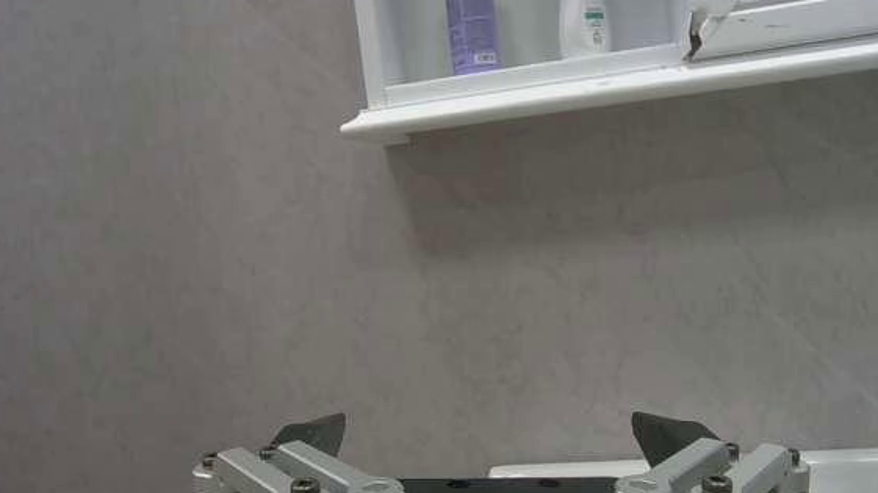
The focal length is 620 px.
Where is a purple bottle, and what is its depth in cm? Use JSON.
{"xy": [474, 47], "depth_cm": 56.5}
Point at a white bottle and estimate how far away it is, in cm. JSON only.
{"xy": [586, 33], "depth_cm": 56.3}
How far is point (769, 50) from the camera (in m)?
0.468
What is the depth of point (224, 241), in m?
0.682
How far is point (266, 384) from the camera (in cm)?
71.2
